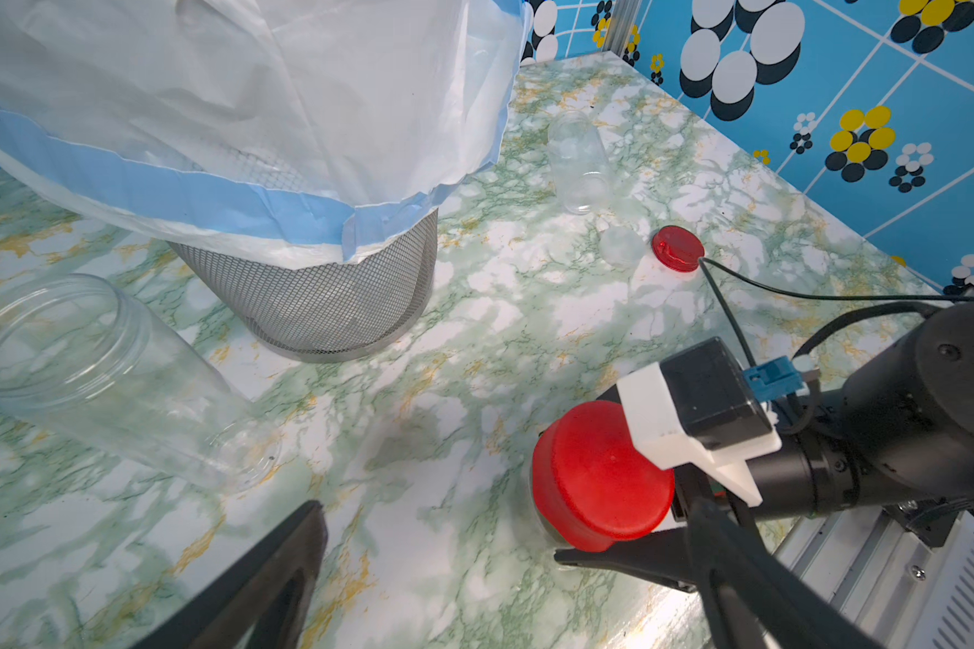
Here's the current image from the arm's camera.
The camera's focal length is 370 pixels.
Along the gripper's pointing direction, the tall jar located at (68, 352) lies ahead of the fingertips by 6 centimetres.
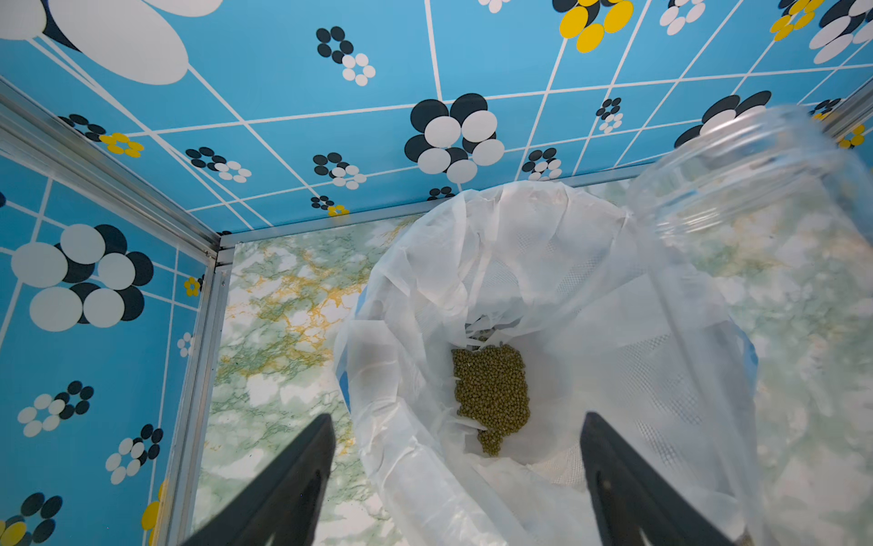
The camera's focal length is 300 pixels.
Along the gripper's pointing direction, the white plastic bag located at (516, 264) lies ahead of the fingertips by 21 centimetres.
